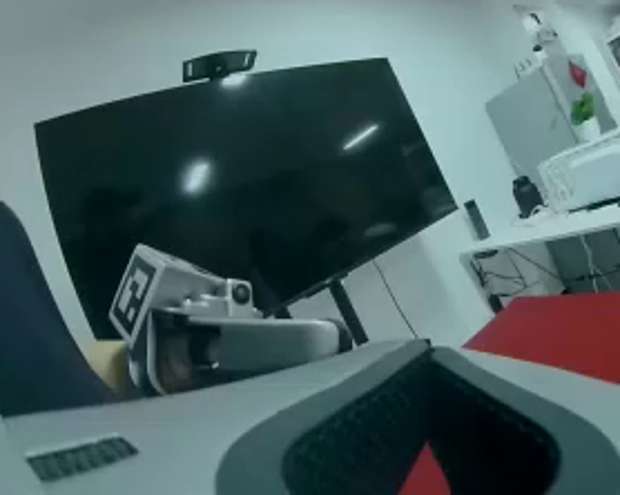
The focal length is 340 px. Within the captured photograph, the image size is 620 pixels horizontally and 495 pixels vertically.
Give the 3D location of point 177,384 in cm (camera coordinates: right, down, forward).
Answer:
(-8.9, 8.9, 22.9)

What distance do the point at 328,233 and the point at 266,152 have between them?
0.310m

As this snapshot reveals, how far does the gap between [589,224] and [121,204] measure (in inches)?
58.27

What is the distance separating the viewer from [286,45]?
5.096 feet

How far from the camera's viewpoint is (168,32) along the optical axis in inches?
56.30

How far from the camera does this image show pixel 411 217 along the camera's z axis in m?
1.166

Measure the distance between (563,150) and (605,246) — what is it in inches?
24.34

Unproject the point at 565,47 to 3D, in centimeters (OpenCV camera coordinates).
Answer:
(199.2, -161.6, 188.1)

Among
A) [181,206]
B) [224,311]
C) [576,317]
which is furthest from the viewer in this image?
[181,206]

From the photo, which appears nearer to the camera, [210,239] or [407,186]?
[210,239]

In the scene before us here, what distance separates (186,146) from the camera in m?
0.973

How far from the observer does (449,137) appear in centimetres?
173.5

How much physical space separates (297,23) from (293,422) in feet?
6.294

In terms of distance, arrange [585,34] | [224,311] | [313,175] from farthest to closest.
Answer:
[585,34]
[313,175]
[224,311]

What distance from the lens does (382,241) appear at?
3.676ft

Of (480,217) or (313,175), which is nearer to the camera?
(313,175)

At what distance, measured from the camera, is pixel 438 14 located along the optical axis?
181.8cm

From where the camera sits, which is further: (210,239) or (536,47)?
(536,47)

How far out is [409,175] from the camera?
3.882ft

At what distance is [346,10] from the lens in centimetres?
165.6

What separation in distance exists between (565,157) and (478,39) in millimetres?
1408

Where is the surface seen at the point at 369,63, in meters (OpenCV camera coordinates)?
(0.196, -0.715, 1.191)

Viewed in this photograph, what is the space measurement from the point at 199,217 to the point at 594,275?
2047mm
